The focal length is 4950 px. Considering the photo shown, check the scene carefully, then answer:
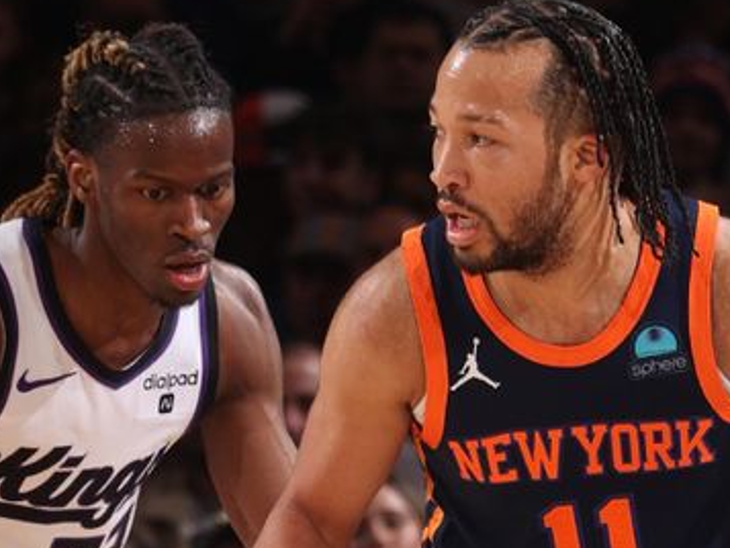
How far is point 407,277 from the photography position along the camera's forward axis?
22.3 ft

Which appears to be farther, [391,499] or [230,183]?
[391,499]

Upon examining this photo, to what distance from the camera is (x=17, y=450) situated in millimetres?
7470

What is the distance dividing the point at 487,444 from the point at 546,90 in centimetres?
48

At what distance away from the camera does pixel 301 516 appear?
672 centimetres

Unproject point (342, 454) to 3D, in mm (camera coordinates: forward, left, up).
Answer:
(6721, 30, -246)

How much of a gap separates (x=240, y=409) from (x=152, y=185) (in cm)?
69

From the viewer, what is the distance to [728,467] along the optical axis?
21.9 feet

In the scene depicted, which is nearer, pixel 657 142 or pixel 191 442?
pixel 657 142

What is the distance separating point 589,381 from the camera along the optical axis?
6611 mm

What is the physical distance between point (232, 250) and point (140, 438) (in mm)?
6762

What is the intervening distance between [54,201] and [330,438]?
1.27 m

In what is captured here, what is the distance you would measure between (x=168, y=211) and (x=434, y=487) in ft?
2.51

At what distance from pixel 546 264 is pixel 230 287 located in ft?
4.66

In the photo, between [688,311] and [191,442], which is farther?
[191,442]

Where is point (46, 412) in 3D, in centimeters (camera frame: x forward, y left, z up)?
(746, 48, -21)

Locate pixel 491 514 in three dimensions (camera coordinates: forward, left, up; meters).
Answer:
(6.66, -0.17, -0.32)

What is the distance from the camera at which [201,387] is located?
7816 mm

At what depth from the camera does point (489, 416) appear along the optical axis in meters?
6.62

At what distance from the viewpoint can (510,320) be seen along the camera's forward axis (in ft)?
22.1

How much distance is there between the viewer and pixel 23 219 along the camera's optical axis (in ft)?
25.4
